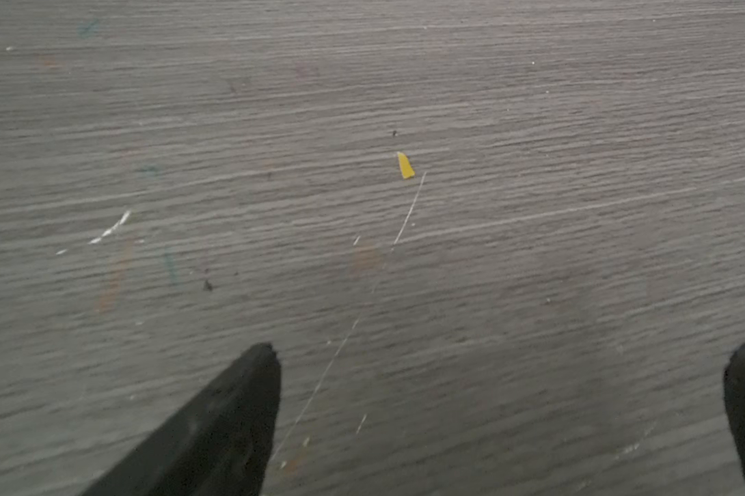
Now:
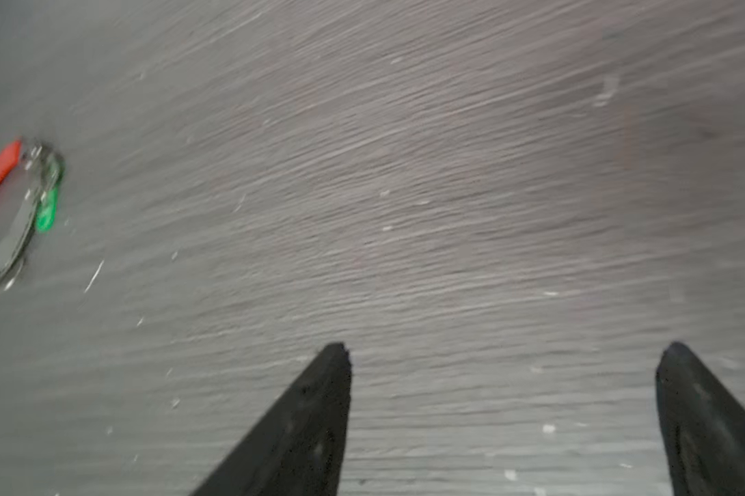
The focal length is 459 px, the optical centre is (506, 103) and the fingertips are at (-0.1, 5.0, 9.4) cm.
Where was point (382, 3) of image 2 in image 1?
out of view
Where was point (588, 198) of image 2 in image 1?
[18, 364]
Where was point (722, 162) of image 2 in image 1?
[210, 319]
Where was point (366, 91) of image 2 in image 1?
out of view
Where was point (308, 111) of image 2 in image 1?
out of view
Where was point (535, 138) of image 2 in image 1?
out of view
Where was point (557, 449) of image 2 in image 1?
out of view
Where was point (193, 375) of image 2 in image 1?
out of view
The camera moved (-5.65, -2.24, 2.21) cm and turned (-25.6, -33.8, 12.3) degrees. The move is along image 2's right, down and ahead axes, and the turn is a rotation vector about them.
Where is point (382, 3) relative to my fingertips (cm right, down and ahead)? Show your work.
In image 1: out of view, so can't triangulate
Estimated depth ≈ 23.0 cm
Right of the camera ≈ -6.2 cm
Down from the camera ≈ -4.7 cm
From the fingertips = (right, down, depth) - fingertips = (-6.2, -4.7, 23.0) - (-0.1, 5.0, 9.4) = (-6.1, -9.7, 13.6) cm
Is that point where the fingertips would close? no
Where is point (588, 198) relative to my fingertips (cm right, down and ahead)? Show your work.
In image 1: (18, 364)
Lens distortion: small
With the camera's turn undone = (18, 364) rotated by (25.6, 33.8, -12.3) degrees = (448, 136)
Disparity in x = 448 - 588 = -140 px
Pixels from centre = 448 - 506 = -58 px
Depth = (focal length * move right - pixels from centre * move ahead) / disparity = (459 * (-5.65) - (-58) * 2.21) / (-140) = (-2593.35 - (-128.18)) / (-140) = -2465.17 / (-140) = 17.6 cm
Right of the camera ≈ 3.1 cm
Down from the camera ≈ 3.4 cm
From the fingertips = (right, down, depth) - fingertips = (3.1, 3.4, 17.6) - (-0.1, 5.0, 9.4) = (3.2, -1.6, 8.2) cm
Is that point where the fingertips would close? no
